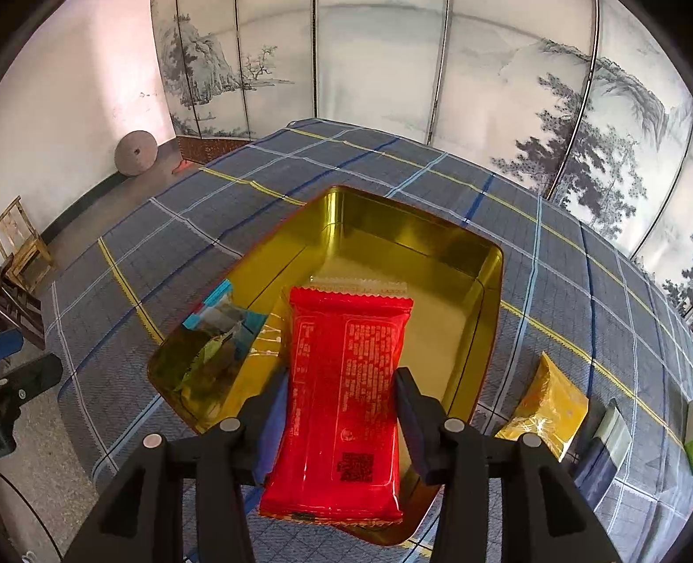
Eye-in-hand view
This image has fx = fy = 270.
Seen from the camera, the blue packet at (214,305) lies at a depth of 15.7 cm.
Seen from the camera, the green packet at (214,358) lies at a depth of 13.3 cm.
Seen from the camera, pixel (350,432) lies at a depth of 9.7 cm.
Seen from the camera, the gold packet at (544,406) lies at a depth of 14.5 cm.
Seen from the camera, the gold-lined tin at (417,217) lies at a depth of 23.9 cm.
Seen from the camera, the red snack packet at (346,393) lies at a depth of 10.6 cm.
